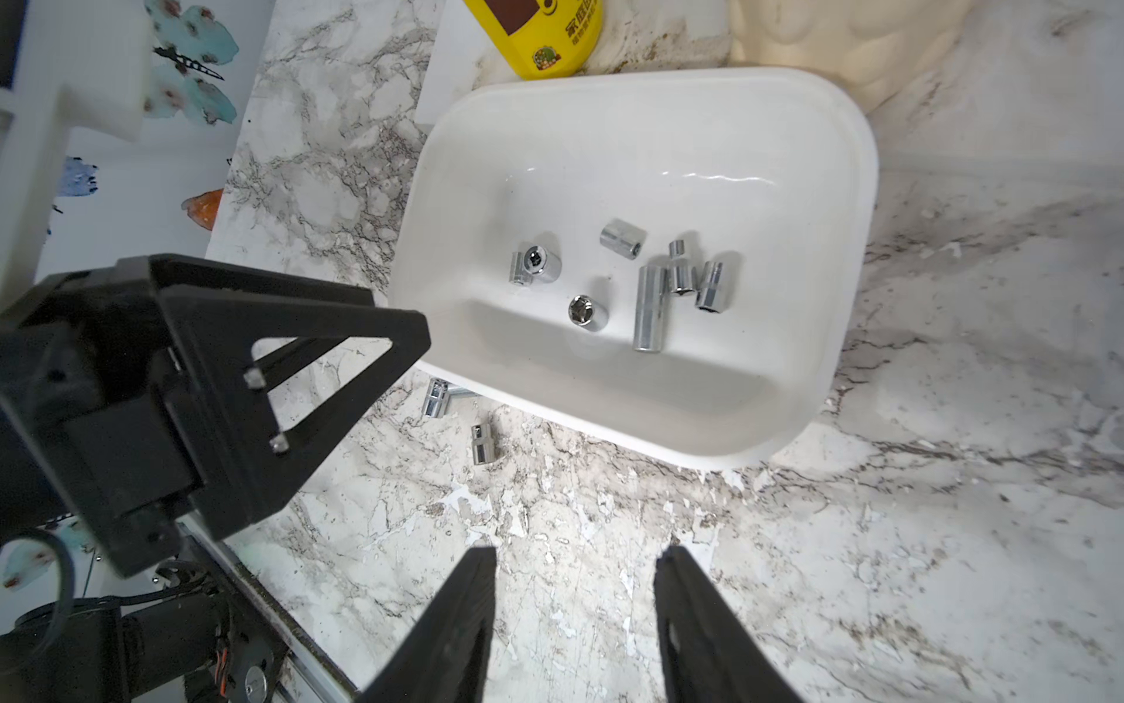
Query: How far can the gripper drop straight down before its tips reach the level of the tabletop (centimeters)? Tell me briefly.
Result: To bring its tips level with the tabletop, the hand must descend 15.1 cm.
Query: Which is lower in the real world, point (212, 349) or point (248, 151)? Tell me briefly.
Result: The one that's lower is point (248, 151).
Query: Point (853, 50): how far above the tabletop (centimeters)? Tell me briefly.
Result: Relative to the tabletop, the height of point (853, 50) is 6.6 cm.
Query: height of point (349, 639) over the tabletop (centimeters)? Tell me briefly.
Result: Point (349, 639) is 0.0 cm above the tabletop.
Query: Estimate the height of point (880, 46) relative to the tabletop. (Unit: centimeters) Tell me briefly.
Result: Point (880, 46) is 6.6 cm above the tabletop.
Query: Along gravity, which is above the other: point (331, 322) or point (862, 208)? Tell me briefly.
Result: The one that's higher is point (331, 322).
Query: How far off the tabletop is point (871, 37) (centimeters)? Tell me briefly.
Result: Point (871, 37) is 7.1 cm above the tabletop.
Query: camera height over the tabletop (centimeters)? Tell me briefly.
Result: The camera is 24.2 cm above the tabletop.
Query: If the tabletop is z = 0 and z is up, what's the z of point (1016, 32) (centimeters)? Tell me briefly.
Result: Point (1016, 32) is 1.6 cm above the tabletop.
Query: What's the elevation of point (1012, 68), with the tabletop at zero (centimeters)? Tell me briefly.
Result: Measured up from the tabletop, point (1012, 68) is at 1.5 cm.
